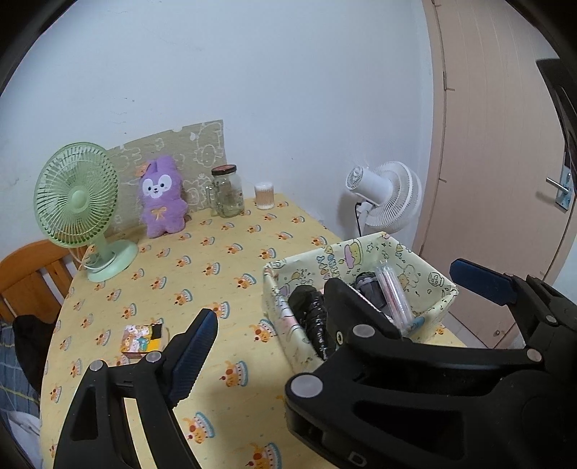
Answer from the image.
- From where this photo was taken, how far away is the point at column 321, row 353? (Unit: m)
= 0.21
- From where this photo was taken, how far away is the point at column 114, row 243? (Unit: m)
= 0.48
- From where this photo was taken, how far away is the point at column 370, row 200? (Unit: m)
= 0.75
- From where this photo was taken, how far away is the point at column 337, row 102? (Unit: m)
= 0.67
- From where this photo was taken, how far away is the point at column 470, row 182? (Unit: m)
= 0.78
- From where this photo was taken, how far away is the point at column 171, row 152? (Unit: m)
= 0.54
